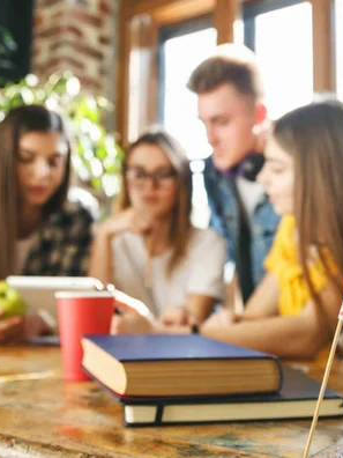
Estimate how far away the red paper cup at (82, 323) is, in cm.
86.1
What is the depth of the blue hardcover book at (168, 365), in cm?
61.8
